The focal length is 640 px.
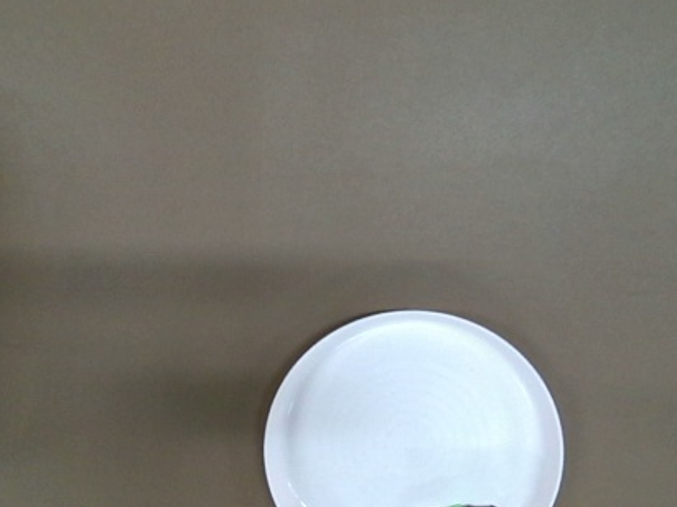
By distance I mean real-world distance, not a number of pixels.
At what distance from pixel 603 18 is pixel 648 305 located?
17.3 cm

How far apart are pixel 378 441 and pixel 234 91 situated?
0.238 m

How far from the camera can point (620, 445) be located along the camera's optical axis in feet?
1.320

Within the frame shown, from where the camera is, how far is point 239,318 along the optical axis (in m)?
0.408

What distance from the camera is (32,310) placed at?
0.415 metres

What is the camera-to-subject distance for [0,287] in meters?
0.415

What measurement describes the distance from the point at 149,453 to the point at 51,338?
101mm

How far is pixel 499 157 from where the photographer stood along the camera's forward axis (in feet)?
1.283

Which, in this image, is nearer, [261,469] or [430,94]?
[430,94]

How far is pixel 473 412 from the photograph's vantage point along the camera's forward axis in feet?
1.315

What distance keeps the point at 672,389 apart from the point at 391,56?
0.884 feet

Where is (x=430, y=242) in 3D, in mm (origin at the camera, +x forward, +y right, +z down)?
(398, 57, -6)

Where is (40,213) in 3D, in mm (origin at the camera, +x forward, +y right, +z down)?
(409, -194, -26)

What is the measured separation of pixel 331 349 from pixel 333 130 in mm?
135

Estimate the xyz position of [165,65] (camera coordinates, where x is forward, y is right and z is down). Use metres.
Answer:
(0.397, -0.107, -0.116)

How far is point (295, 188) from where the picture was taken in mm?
399

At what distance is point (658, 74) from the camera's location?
383 mm

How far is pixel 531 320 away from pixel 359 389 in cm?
11.5

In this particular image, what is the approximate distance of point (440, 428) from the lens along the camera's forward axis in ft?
1.321
